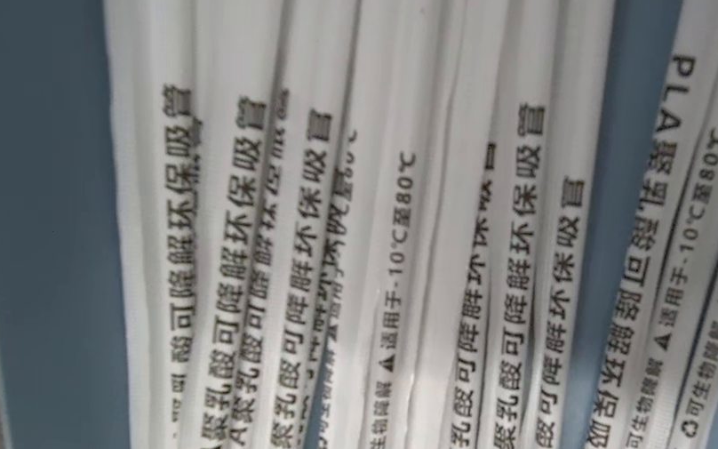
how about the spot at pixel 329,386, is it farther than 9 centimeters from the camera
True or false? True.
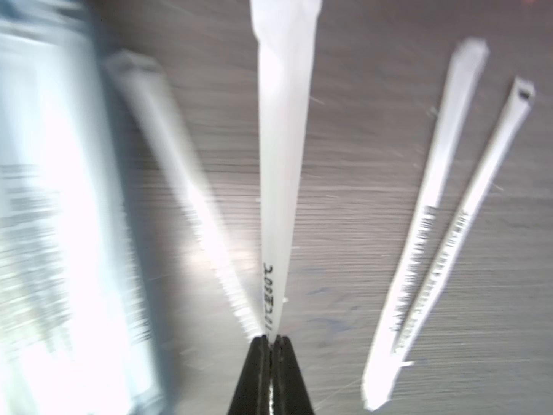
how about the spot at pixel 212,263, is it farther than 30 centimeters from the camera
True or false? False.
